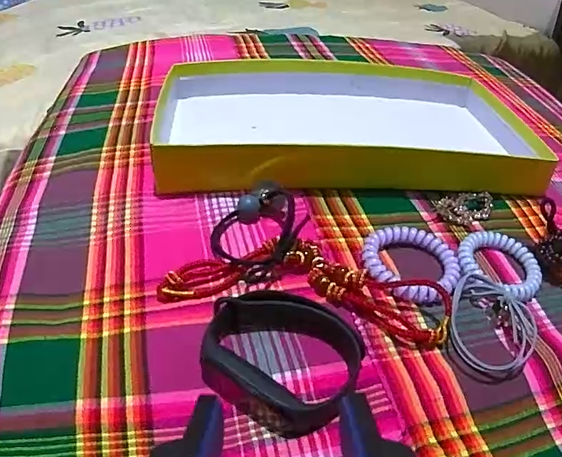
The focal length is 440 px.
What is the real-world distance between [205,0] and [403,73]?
878 mm

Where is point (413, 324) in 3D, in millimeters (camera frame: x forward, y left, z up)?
(186, -60, -42)

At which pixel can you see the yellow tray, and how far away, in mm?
(350, 172), 259 mm

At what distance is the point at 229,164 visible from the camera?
24.7 cm

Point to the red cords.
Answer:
(336,282)

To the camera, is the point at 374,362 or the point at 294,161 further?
the point at 294,161

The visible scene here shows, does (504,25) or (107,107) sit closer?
(107,107)

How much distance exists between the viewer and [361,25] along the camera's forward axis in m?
0.892

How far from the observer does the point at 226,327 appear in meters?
0.180

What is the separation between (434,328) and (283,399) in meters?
0.087

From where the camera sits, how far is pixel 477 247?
9.44 inches

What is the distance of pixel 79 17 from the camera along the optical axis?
36.84 inches

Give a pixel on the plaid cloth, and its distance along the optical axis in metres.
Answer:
[115, 304], 0.192 metres

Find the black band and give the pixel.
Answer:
(282, 364)

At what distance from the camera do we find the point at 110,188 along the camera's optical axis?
10.17 inches

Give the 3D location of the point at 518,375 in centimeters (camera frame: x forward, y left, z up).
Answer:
(17.2, -11.0, -6.4)

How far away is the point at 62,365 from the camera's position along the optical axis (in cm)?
16.3

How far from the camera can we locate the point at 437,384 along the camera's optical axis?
0.550 feet

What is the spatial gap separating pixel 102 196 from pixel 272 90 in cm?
18.6

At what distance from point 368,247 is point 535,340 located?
10.0cm
